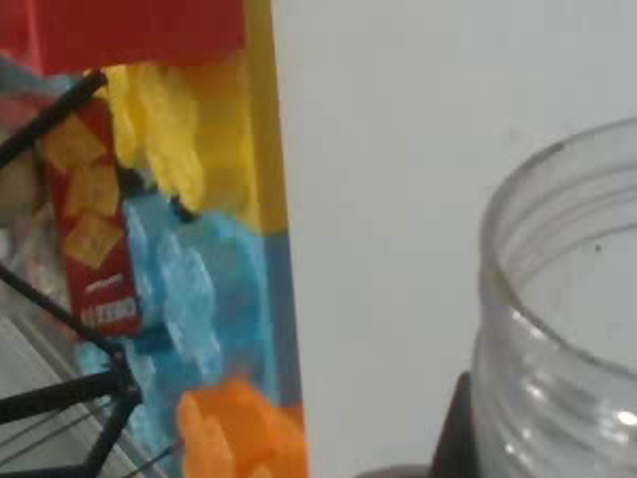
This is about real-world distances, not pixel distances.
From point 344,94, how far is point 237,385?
500 millimetres

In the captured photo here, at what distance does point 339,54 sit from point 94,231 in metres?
0.544

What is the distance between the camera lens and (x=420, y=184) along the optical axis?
1.870 ft

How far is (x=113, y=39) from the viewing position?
87.0cm

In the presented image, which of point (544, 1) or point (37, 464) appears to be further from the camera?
point (37, 464)

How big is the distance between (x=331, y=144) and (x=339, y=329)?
0.101 m

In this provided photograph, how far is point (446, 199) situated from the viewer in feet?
1.814

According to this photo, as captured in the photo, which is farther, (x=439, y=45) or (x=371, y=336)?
(x=371, y=336)

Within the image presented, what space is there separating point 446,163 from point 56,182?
615 millimetres

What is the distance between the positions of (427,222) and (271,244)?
1.344 feet

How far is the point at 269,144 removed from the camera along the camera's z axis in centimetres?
94.5

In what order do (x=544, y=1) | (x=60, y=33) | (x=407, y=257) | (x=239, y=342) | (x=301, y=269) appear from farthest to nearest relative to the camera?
(x=239, y=342)
(x=60, y=33)
(x=301, y=269)
(x=407, y=257)
(x=544, y=1)

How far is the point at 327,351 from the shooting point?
694 mm

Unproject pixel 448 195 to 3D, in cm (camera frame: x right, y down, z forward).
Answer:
(5.6, -1.9, 55.0)

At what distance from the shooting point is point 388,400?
0.643 meters

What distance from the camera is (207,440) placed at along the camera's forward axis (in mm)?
1058

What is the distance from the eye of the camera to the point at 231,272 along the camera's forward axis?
0.989 metres

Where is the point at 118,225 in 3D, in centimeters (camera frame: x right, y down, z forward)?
(-16.8, -1.2, 111.6)

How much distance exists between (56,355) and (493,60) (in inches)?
41.39

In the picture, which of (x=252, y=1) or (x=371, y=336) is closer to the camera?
(x=371, y=336)

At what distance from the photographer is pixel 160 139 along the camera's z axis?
100.2 cm

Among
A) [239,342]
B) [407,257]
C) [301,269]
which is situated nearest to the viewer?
[407,257]

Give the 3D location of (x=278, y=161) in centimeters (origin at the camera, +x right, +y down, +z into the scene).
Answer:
(-3.0, -5.7, 95.1)
